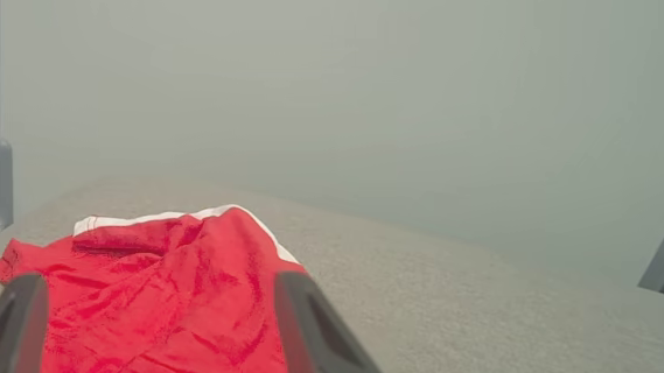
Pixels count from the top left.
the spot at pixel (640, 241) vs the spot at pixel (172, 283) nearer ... spot at pixel (172, 283)
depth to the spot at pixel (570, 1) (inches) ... 30
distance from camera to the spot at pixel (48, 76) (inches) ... 33
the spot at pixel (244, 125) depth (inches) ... 33
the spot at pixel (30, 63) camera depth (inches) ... 32
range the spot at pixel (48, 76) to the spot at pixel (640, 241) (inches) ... 33
